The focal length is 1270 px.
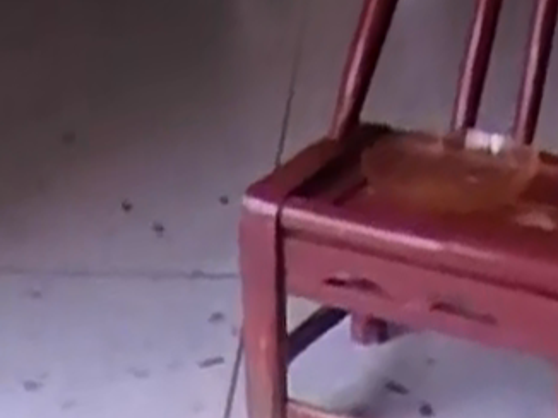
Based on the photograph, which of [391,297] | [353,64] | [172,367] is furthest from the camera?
[172,367]

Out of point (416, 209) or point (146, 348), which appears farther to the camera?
point (146, 348)

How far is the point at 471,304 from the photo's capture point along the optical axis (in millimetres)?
1149

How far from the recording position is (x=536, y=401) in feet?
4.57

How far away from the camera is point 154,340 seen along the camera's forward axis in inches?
60.59

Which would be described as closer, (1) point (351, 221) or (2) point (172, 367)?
(1) point (351, 221)

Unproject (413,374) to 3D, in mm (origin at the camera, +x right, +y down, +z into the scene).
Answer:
(150, 185, 1442)

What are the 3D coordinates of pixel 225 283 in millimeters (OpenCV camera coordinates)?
(-70, 97, 1649)

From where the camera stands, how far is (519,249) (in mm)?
1175

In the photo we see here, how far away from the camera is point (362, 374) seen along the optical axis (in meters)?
1.47

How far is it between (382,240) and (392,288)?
0.05 metres

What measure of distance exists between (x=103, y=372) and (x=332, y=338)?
268 millimetres

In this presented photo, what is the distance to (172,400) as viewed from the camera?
4.698 feet

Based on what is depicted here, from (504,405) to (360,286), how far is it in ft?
0.92

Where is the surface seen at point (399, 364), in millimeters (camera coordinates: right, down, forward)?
(135, 174, 1440)

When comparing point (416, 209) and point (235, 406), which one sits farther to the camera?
point (235, 406)

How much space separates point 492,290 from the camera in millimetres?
1137

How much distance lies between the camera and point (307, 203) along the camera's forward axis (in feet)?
4.07

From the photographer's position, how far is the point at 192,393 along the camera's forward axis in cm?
145.2

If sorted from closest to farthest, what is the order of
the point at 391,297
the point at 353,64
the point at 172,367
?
the point at 391,297
the point at 353,64
the point at 172,367

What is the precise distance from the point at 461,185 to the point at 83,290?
587mm

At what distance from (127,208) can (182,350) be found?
38.3cm

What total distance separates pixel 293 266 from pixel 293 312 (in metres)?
0.16
